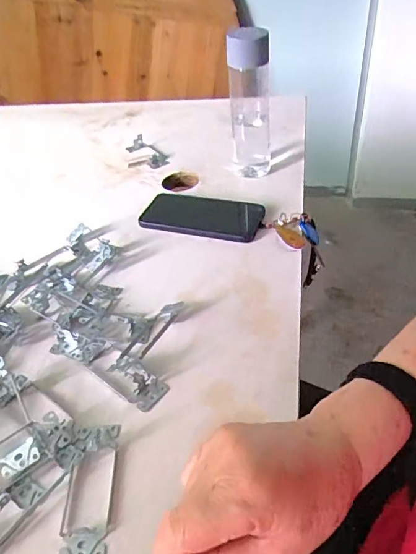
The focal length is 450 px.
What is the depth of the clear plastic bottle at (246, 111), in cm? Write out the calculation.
Edges: (248, 26), (249, 177)
Physical size ≈ 22.3 cm
Size in the image = √((249 − 248)² + (177 − 26)²) = 151 px
Distance = focal length × physical size / size in the image = 450 × 22.3 / 151 = 66.5 cm
